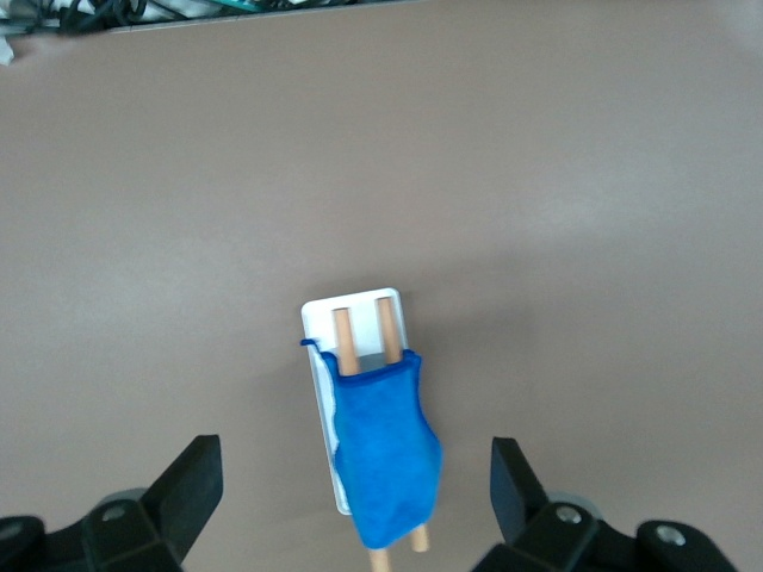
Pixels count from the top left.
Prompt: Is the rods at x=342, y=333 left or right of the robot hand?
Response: left

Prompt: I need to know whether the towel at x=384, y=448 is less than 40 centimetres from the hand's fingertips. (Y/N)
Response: Y

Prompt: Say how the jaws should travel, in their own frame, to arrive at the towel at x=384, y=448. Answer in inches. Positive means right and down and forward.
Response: 0.4, 3.6, 8.6

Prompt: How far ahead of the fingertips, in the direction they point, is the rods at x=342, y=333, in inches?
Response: 8.5

